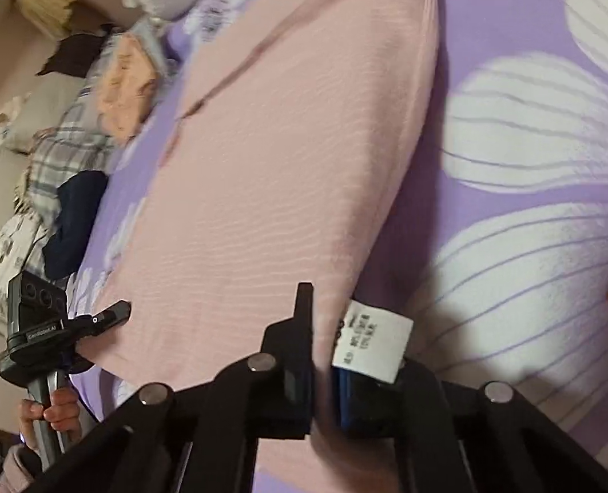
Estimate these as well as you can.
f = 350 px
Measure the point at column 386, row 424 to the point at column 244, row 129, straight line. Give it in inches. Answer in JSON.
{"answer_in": 9}
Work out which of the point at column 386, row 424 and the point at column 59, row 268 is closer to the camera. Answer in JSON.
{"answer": "point at column 386, row 424"}
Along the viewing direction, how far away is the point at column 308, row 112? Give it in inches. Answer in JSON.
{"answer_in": 8}
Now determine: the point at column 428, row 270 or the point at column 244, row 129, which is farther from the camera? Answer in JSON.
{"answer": "point at column 244, row 129"}
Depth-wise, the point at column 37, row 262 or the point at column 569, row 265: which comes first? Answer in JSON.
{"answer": "point at column 569, row 265"}
